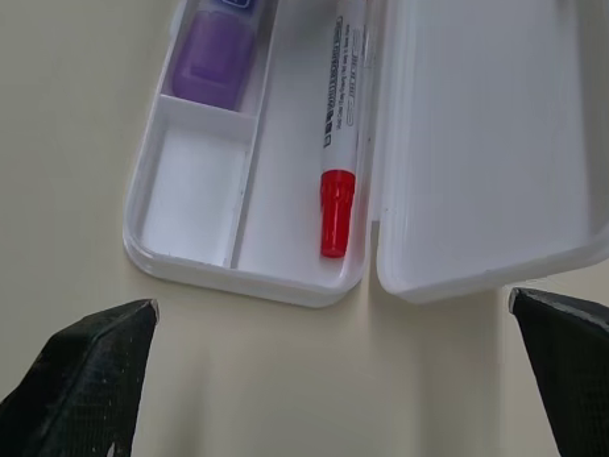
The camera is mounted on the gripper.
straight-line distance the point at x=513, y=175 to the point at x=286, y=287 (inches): 3.2
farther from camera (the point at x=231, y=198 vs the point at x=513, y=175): point at x=231, y=198
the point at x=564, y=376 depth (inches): 3.3
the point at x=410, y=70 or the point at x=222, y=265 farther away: point at x=410, y=70
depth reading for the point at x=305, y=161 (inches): 8.2
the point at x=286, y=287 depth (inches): 7.2
